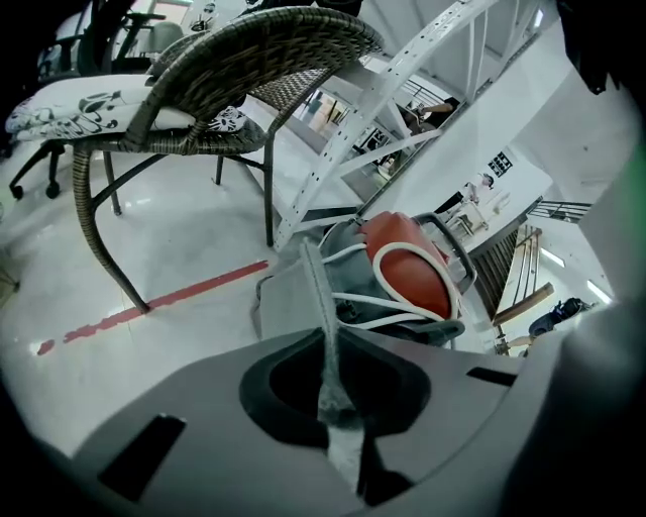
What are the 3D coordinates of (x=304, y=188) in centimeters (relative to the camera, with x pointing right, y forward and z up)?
(-5.3, 39.7, 18.2)

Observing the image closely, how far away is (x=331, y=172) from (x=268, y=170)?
0.15m

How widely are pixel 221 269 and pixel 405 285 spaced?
0.47m

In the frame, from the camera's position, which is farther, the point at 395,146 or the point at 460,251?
the point at 395,146

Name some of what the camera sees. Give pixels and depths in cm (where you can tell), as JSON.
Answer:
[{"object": "vacuum cleaner", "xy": [409, 268], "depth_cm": 14.9}, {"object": "wicker chair", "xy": [243, 62]}]

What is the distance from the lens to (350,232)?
237 mm

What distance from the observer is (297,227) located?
1.642ft

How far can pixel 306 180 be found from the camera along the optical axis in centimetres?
38.4

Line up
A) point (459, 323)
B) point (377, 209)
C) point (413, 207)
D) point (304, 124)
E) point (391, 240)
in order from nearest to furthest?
point (459, 323), point (391, 240), point (413, 207), point (377, 209), point (304, 124)

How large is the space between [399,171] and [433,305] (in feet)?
2.50

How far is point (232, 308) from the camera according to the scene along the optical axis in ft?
1.22

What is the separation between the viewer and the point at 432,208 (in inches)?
23.46

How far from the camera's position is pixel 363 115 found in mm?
246

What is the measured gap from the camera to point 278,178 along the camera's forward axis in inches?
21.21

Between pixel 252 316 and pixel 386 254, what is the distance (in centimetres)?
38.9

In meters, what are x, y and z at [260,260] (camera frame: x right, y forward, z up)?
(-0.215, 0.501, -0.018)

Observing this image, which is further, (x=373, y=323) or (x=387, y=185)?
(x=387, y=185)

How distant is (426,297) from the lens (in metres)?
0.14
